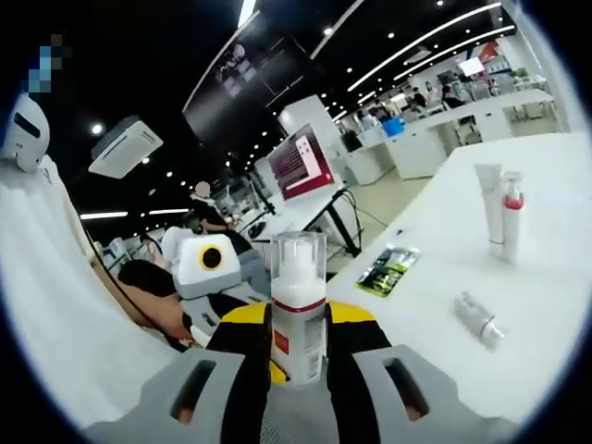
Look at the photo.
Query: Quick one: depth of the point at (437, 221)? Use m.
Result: 0.450 m, roughly.
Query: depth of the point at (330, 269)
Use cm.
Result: Estimated at 190.6 cm.
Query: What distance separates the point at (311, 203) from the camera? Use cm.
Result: Roughly 64.4 cm from the viewpoint.
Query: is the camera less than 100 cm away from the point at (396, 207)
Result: no
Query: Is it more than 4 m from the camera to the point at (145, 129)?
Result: no
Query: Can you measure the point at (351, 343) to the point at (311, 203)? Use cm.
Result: Estimated: 58.8 cm.
